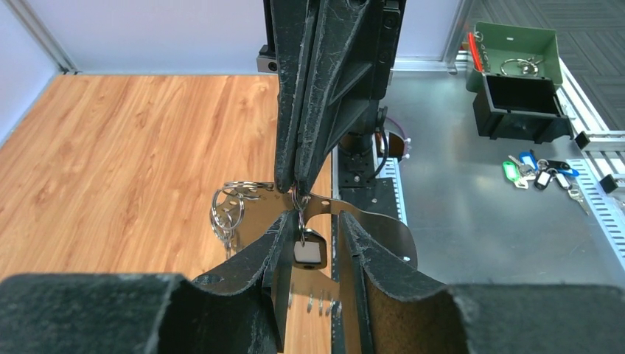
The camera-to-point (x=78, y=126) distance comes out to 28 inches.
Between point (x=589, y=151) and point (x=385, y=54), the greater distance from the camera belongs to point (x=589, y=151).
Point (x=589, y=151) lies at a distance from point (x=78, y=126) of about 43 inches.
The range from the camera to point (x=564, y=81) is 30 inches.
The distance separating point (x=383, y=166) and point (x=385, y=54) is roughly 17 inches.
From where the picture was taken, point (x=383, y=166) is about 23 inches away.
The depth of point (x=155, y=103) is 29 inches.
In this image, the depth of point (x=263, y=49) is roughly 8 inches.
